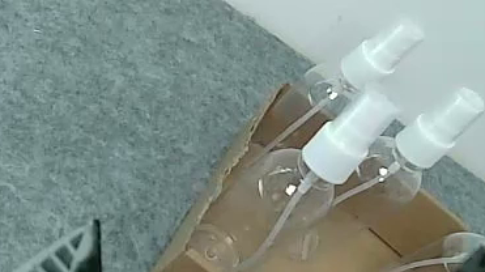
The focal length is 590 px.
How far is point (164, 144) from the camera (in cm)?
39.1
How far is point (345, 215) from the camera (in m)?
0.43
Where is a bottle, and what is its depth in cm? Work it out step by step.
Pixel: (279, 199)
Edges: (269, 153), (327, 212)
Size in the image = √((327 − 269)² + (212 − 153)²) = 83 px
Actual size ≈ 4.1 cm
Distance = focal length × actual size ÷ size in the image = 590 × 4.1 ÷ 83 = 29.1 cm
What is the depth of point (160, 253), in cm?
34.7
